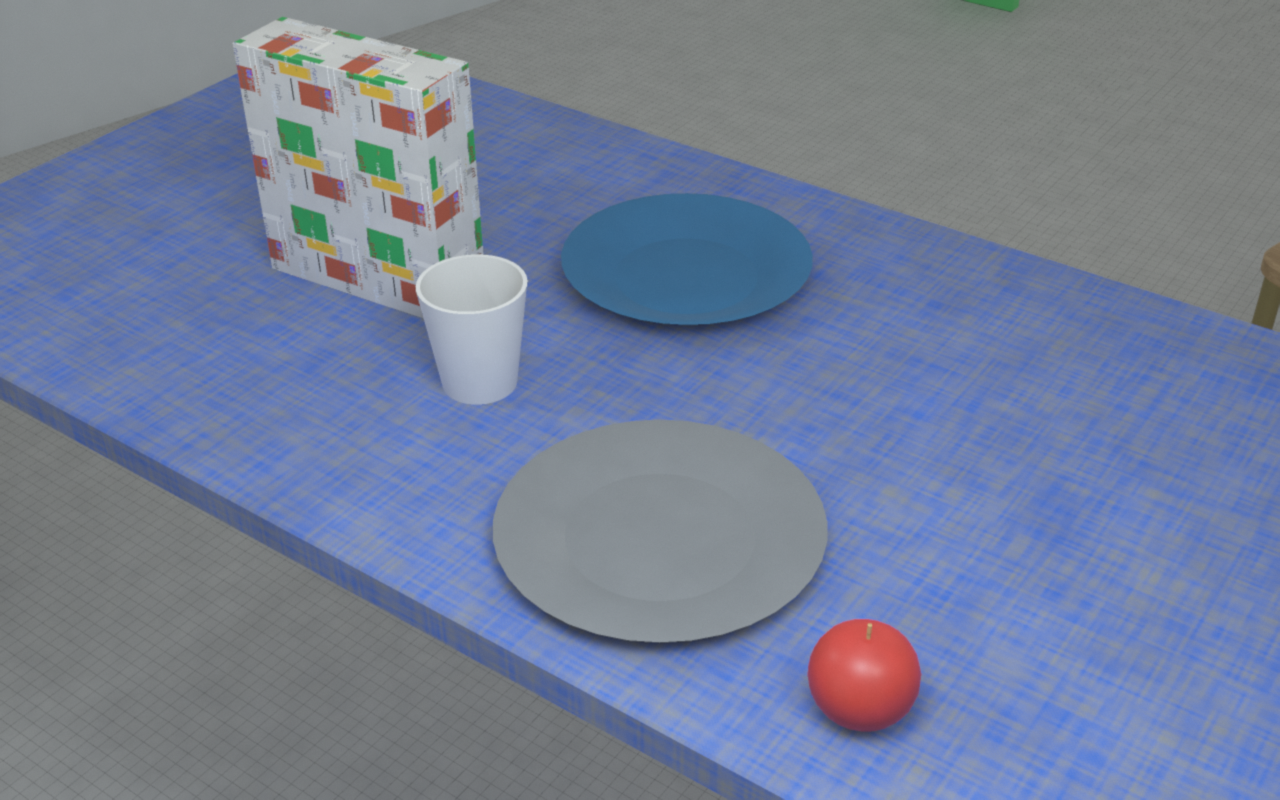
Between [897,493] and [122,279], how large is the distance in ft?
2.196

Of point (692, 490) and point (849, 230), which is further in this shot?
point (849, 230)

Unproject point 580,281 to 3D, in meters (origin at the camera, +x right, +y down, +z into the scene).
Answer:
(-0.048, -0.095, 1.225)

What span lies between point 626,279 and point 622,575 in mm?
354

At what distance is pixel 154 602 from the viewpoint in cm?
214.6

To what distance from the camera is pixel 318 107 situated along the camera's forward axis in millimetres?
1150

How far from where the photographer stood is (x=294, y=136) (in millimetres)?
1180

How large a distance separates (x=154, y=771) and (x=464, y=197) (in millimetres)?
1066

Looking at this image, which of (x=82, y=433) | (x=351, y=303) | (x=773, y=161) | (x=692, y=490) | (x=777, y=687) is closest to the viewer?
(x=777, y=687)

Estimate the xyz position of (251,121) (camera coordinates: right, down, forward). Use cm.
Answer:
(-30.5, -21.9, 119.6)

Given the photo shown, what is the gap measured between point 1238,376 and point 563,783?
104.1cm

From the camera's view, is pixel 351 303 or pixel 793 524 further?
pixel 351 303

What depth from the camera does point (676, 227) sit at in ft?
4.314

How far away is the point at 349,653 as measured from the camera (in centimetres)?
206.4

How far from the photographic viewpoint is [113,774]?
1901 mm

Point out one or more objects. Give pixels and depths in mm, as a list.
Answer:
- box (359, 158): 1157 mm
- plate (686, 258): 1282 mm

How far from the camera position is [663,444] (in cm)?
106.8

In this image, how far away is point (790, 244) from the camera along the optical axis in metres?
1.271
